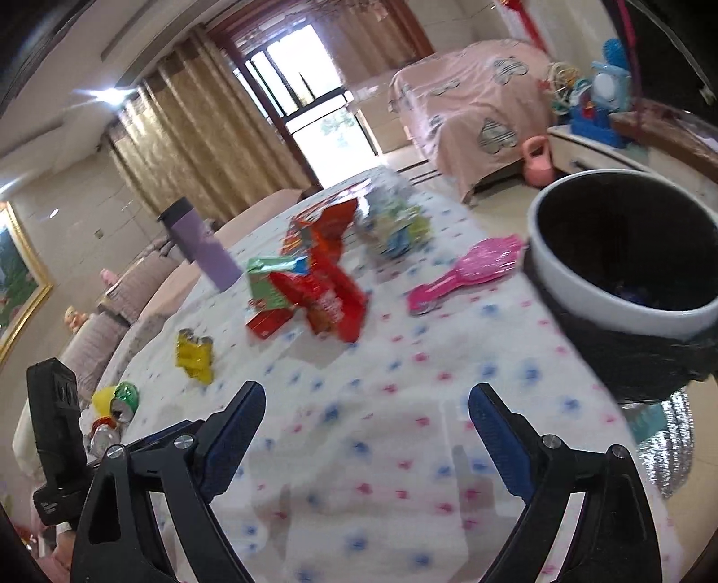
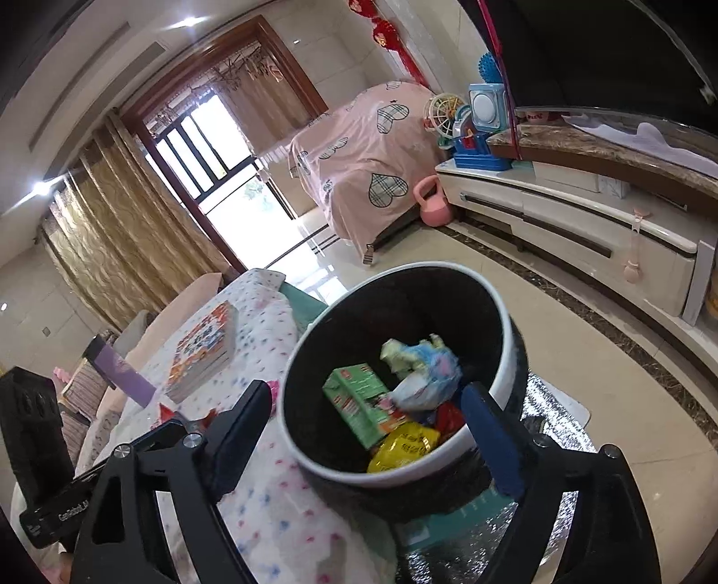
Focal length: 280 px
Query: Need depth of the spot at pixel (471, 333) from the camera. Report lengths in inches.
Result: Approximately 10.2 inches.
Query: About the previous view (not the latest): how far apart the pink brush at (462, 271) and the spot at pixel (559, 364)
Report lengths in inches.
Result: About 4.2 inches apart.
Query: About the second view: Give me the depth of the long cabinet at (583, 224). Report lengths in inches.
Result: Close to 20.9 inches.
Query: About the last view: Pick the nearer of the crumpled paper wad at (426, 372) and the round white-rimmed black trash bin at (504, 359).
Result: That would be the round white-rimmed black trash bin.
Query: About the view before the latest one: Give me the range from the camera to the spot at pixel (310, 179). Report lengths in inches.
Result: Maybe 84.5 inches.
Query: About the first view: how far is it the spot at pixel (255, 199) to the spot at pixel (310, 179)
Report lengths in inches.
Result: Approximately 20.2 inches.
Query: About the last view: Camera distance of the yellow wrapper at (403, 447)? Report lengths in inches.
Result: That's 8.5 inches.
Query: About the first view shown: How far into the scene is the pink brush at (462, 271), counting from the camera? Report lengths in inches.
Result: 8.1 inches, roughly.
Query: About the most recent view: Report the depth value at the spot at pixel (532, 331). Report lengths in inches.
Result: Its depth is about 26.6 inches.
